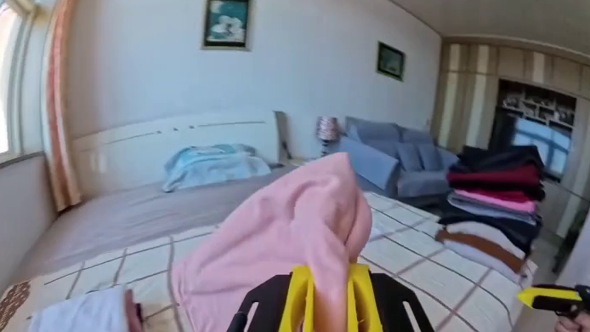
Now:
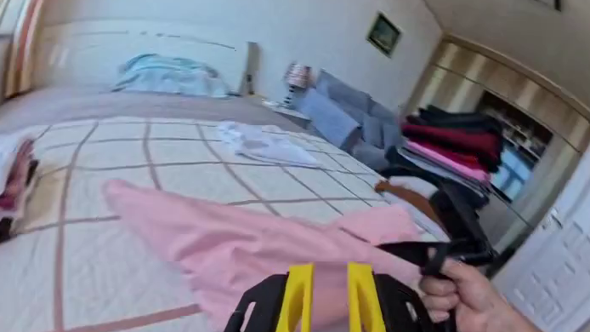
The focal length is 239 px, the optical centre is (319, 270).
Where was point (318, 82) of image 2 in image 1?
[347, 129]
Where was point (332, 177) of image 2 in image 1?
[395, 240]
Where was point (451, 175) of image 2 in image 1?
[503, 214]
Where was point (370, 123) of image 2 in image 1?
[405, 150]
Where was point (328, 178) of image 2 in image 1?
[393, 242]
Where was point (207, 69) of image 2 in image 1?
[245, 149]
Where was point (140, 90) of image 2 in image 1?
[192, 186]
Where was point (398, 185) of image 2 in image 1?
[456, 231]
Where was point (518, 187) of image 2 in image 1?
[561, 160]
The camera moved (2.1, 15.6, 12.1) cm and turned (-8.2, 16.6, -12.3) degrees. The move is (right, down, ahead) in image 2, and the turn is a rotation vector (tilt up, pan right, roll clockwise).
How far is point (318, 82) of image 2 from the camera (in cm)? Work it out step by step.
Same point in image 1: (347, 129)
Lens distortion: too large to triangulate
Depth ≈ 263.0 cm
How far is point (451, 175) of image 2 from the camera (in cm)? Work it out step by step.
Same point in image 1: (503, 214)
Lens distortion: too large to triangulate
Depth ≈ 78.0 cm
